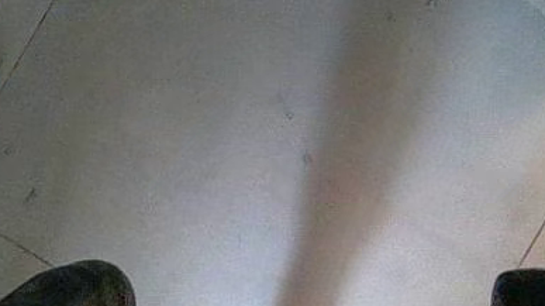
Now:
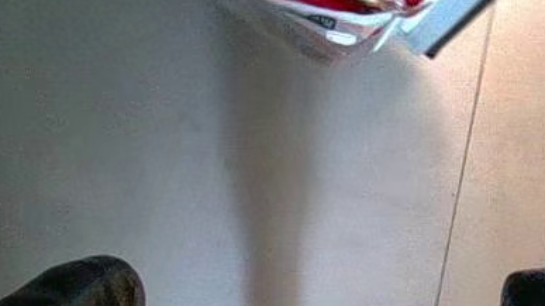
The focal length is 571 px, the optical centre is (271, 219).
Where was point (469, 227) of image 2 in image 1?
hidden
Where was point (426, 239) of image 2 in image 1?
[472, 297]
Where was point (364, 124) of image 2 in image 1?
[450, 165]
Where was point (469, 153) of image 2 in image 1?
out of view
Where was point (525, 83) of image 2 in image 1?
out of view
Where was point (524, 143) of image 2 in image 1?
out of view
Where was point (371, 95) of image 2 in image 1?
[468, 139]
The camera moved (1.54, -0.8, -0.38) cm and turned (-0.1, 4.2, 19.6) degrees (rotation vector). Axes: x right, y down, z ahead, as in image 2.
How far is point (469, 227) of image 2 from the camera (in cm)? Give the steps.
Match in image 1: hidden, so can't triangulate
Depth by eye ≈ 62.2 cm
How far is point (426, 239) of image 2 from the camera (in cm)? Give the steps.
Match in image 1: (472, 297)
Lens distortion: small
Corrected for the turn = (472, 297) rotated by (0.1, -4.2, -19.6) degrees = (441, 231)
Shift in x = 441 − 426 = 15 px
Pixels from centre = 441 − 271 = 170 px
Depth = (focal length × move right − pixels from centre × move ahead) / shift = (571 × 1.54 − 170 × (-0.38)) / 15 = (879.34 − (-64.6)) / 15 = 943.94 / 15 = 62.9 cm
